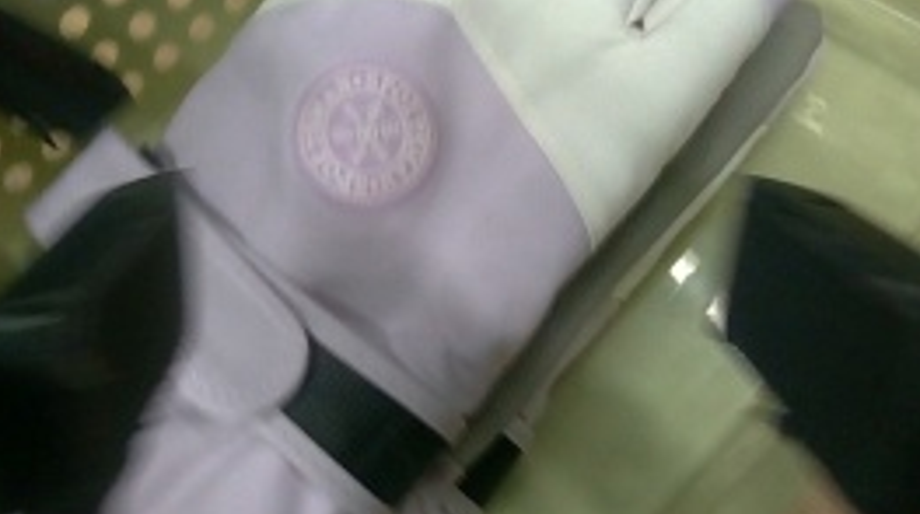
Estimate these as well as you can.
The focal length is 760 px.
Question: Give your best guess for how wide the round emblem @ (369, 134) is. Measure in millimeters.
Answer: about 28 millimeters

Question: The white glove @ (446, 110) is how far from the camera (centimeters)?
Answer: about 16.0 centimeters

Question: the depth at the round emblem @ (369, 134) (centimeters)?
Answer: about 15.5 centimeters

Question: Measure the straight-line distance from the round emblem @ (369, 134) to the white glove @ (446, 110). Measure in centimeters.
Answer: about 1.8 centimeters

